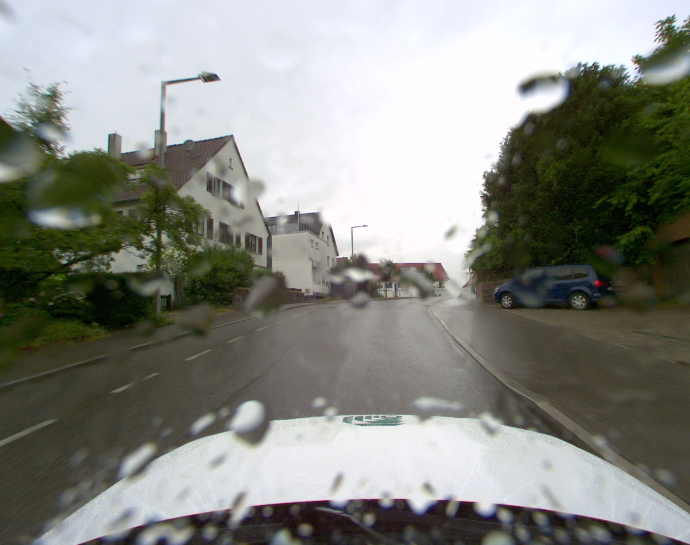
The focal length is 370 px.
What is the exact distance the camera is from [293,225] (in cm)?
3828

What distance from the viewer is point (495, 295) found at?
14870mm

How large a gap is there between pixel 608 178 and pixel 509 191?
15.6 feet

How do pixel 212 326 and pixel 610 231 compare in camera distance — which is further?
pixel 610 231

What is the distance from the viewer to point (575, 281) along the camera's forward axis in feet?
40.7

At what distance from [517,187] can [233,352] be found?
12.7 metres

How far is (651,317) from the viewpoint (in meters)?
9.04

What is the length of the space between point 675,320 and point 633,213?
5.78 metres

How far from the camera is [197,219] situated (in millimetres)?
11617

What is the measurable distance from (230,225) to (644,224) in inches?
872

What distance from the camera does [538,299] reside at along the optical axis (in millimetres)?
13408

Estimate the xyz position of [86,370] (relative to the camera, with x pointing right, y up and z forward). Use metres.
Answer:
(-4.25, -1.59, 6.32)

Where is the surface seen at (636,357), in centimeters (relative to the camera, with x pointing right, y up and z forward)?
(459, -132, 550)

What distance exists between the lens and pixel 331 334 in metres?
9.70

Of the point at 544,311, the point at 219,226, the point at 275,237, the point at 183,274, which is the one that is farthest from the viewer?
the point at 275,237

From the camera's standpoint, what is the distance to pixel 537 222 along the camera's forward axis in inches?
570

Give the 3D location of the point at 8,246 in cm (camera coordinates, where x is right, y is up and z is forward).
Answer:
(-703, 54, 815)

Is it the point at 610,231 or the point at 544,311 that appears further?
the point at 610,231

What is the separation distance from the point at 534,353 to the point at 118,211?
9.88m

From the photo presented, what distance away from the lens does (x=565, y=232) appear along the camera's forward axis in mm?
13715

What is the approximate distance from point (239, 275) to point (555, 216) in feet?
47.6

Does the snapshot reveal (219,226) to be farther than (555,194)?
Yes

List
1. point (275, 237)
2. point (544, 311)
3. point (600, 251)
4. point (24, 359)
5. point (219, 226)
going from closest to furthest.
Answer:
1. point (24, 359)
2. point (544, 311)
3. point (600, 251)
4. point (219, 226)
5. point (275, 237)
